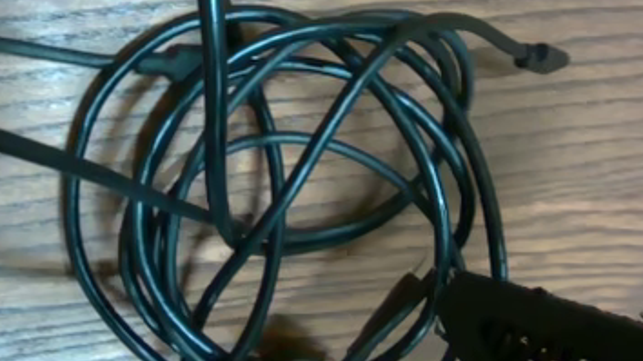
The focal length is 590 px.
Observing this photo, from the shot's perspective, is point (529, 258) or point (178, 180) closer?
point (178, 180)

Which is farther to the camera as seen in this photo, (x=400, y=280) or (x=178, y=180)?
(x=400, y=280)

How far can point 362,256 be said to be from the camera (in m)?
0.232

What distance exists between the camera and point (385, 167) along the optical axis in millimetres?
218

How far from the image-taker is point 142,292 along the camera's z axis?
179mm

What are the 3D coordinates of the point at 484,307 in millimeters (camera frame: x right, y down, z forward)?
(46, 37, 177)

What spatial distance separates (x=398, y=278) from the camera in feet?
0.799

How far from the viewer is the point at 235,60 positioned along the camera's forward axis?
0.179 meters

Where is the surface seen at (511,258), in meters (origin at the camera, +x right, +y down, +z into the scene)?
(0.083, 0.035, 0.275)

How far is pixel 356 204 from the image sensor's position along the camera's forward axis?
0.742 feet

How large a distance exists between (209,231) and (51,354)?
0.064m

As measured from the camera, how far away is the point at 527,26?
0.833 ft

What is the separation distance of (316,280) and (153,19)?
110 mm

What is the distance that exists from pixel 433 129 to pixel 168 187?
0.096 m

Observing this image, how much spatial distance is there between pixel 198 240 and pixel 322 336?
67mm

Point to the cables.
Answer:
(267, 224)

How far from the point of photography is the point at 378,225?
8.93 inches

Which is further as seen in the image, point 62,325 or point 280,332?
point 280,332
